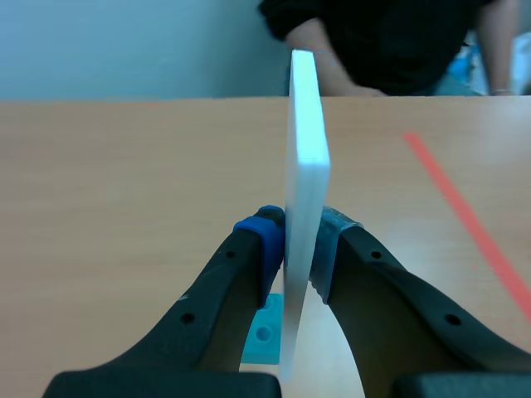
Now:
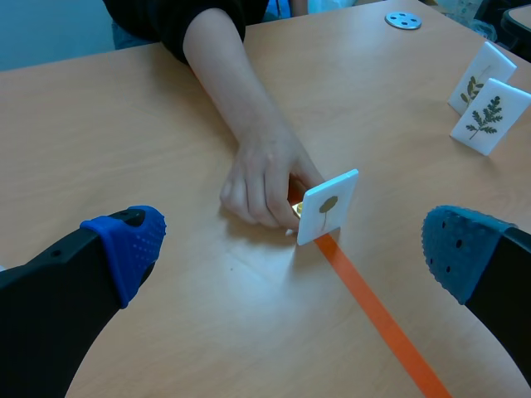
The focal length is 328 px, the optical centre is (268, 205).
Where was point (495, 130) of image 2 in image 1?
out of view
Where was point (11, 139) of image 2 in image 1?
[197, 184]
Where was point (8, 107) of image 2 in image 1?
[202, 142]
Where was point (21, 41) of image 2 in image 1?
[209, 68]
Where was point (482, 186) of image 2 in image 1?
out of view
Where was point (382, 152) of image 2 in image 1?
out of view
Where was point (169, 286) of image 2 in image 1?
out of view
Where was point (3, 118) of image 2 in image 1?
[195, 155]
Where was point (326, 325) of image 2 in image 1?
out of view
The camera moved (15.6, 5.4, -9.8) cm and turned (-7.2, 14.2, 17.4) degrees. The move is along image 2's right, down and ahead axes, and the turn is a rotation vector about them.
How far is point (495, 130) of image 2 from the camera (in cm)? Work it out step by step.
Same point in image 1: out of view, so can't triangulate
Estimated depth ≈ 42.1 cm
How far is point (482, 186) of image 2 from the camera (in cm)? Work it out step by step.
Same point in image 1: out of view, so can't triangulate
Estimated depth ≈ 40.0 cm
